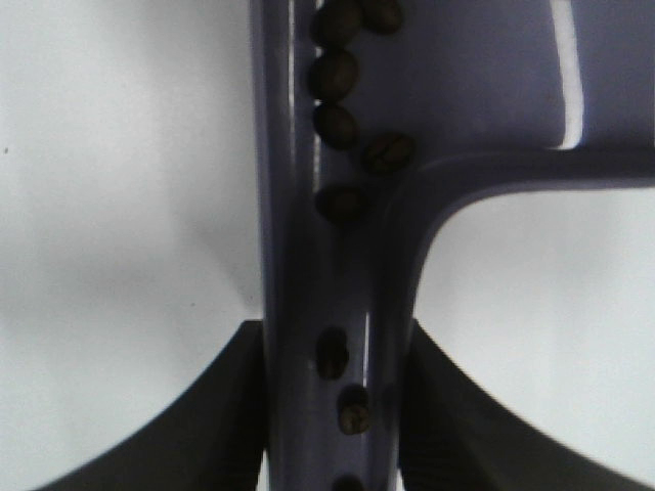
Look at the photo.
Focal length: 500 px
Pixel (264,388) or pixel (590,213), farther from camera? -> Pixel (590,213).
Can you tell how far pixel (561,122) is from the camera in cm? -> Approx. 12.6 centimeters.
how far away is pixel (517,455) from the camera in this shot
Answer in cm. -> Approx. 6.7 centimeters.
